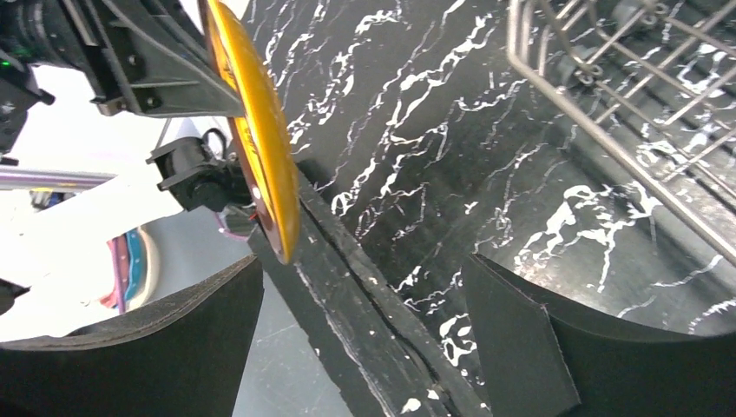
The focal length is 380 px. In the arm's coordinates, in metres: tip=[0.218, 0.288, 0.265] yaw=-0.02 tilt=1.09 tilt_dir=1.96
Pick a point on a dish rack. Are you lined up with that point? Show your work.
Dish rack: at (621, 69)
Spot straight below the gripper: (526, 247)
Error right in the image ≈ 0.082 m
Error up in the image ≈ 0.147 m
Image right, in the arm's axes = (cos(yaw), sin(yaw)) = (cos(-0.02), sin(-0.02)) = (1.000, -0.020)
Image up, in the arm's axes = (-sin(yaw), cos(yaw)) = (0.020, 1.000)
Move = error right × image right + error up × image up = 0.082 × (1.000, -0.020) + 0.147 × (0.020, 1.000) = (0.085, 0.145) m
Goal = tip + move = (0.218, 0.288) + (0.085, 0.145) = (0.303, 0.433) m
Length of the move = √(0.085² + 0.145²) = 0.168 m
Lined up (within 0.02 m)? 0.168 ≥ 0.02, so no
